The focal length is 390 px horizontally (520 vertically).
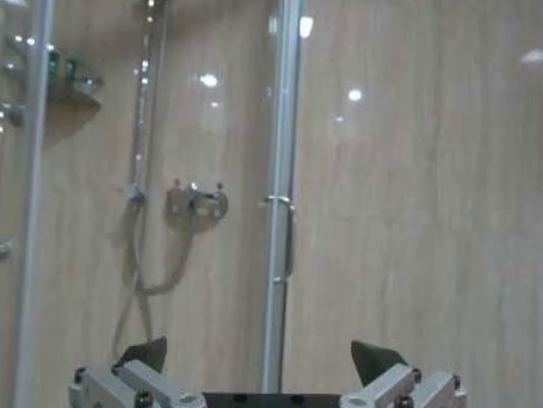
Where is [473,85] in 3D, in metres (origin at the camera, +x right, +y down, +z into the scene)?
(0.700, -0.309, 1.420)

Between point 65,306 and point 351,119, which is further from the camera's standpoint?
point 351,119

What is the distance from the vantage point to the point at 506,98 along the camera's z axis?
142.6 centimetres

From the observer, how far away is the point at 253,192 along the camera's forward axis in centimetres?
129.9

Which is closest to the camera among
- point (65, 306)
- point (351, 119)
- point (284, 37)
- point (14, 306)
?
point (14, 306)

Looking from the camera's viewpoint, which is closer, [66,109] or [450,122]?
[66,109]

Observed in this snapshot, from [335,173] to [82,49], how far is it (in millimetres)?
916

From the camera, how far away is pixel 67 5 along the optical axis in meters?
1.291

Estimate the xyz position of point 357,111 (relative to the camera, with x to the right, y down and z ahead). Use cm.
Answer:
(29.4, -23.8, 137.5)

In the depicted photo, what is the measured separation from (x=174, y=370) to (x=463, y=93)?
3.967 feet

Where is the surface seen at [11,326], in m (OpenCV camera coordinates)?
(-0.351, 0.124, 0.495)

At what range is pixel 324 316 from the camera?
1296 millimetres

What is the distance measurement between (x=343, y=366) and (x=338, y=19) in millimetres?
890

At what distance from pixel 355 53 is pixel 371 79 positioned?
90 mm

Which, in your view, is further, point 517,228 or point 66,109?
point 517,228

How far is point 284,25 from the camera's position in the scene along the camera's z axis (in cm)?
94.9

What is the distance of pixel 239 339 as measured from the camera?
1.252 meters

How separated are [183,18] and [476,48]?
1.028m

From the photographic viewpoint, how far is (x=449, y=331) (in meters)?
1.332

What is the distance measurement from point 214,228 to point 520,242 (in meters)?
1.041

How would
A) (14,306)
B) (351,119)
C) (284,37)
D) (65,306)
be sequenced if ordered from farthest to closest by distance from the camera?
(351,119) > (65,306) > (284,37) > (14,306)

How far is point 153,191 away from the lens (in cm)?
127.2

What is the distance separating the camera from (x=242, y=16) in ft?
4.491
